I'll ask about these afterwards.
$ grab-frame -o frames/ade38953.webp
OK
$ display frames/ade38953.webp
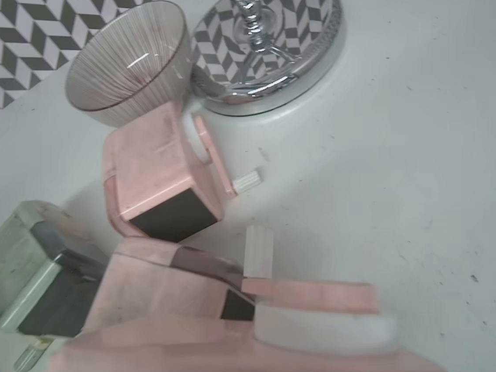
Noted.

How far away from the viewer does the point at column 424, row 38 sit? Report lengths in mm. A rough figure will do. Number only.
262
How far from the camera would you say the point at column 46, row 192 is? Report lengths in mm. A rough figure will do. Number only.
279
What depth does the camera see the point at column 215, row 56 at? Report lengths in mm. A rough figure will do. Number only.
278
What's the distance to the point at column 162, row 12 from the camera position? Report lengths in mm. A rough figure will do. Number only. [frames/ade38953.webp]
269
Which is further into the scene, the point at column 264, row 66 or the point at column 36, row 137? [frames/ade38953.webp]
point at column 36, row 137
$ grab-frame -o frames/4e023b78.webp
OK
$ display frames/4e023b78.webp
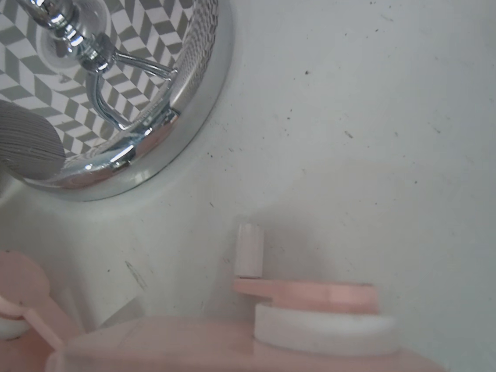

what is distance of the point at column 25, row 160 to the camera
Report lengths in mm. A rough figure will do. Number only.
138
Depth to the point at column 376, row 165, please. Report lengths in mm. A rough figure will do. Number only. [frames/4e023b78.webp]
139
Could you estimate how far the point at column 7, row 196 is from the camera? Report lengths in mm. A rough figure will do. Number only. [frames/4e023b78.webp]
159
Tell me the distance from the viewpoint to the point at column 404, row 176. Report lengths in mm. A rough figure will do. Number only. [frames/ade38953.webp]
205
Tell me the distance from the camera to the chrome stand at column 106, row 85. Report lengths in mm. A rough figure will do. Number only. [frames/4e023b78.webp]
145
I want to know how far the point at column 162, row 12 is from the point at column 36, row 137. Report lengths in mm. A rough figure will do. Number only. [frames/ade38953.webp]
207
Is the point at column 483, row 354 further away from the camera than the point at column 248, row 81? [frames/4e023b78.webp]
no
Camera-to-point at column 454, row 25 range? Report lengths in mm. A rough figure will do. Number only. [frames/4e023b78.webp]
153
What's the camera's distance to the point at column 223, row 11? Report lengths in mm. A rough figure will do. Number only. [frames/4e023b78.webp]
156
